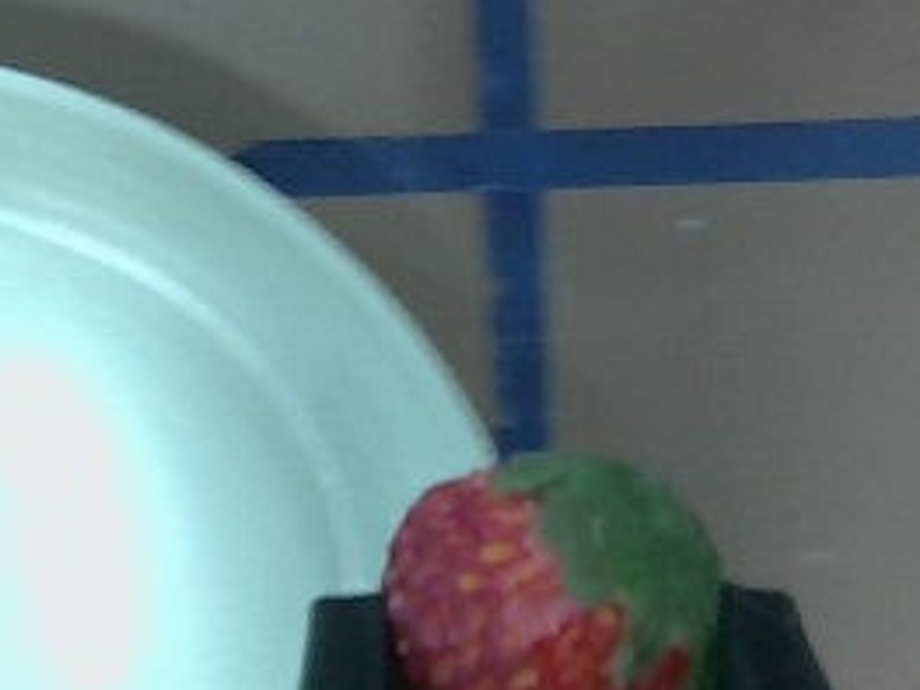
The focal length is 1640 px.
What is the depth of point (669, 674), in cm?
14.8
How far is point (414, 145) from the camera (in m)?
0.262
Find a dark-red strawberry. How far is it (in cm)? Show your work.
Location: (554, 583)
Opposite edges: (393, 630), (715, 630)
Span in pixels = 715 − 393 = 322 px
Real span ≈ 3.0 cm
Depth = focal length × real span ÷ span in pixels = 1640 × 3.0 ÷ 322 = 15.3 cm
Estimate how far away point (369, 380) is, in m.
0.255
